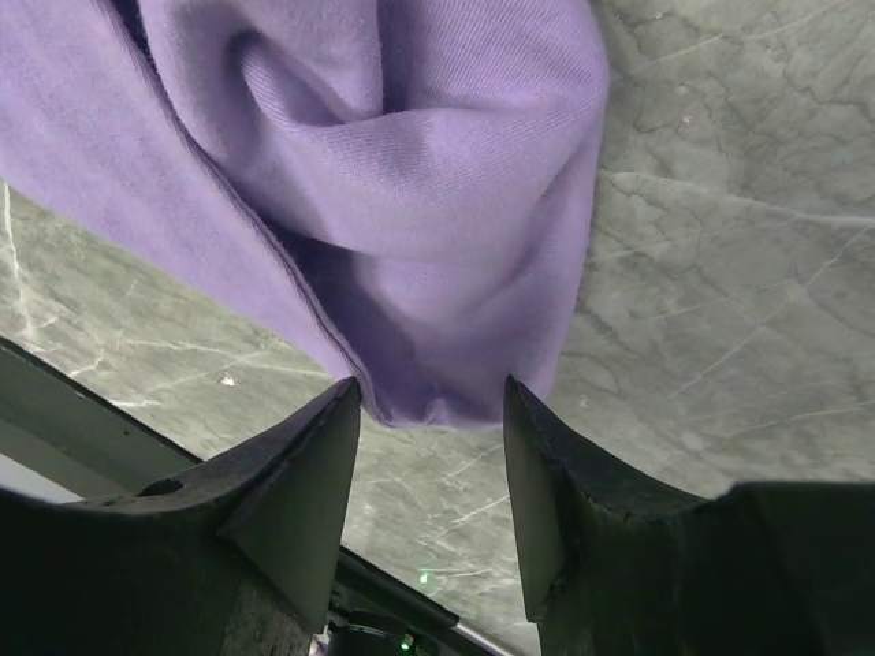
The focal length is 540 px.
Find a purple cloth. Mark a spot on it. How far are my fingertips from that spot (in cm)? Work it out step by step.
Where the fingertips would meet: at (429, 392), depth ~ 14.9 cm
Purple cloth: at (365, 171), depth ~ 9.6 cm
Forward = object depth - fingertip depth = 9.6 - 14.9 = -5.3 cm
Right of the fingertips ~ -1.0 cm
Down from the fingertips ~ -4.6 cm
Straight-line distance = sqrt(forward**2 + right**2 + down**2) = sqrt((-5.3)**2 + (-1.0)**2 + (-4.6)**2) = 7.1 cm
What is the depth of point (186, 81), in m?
0.09
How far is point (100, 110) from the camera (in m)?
0.11
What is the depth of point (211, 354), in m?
0.20
